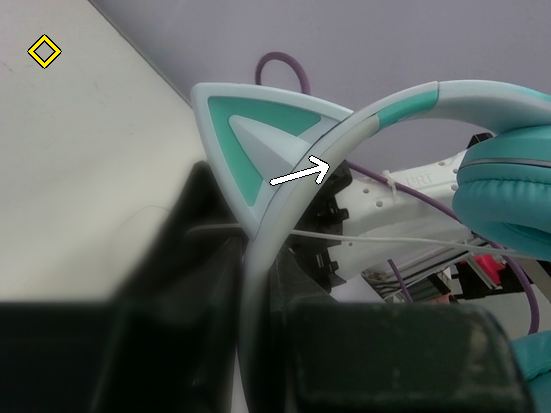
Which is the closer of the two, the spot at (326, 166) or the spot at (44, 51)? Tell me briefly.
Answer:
The spot at (326, 166) is closer to the camera.
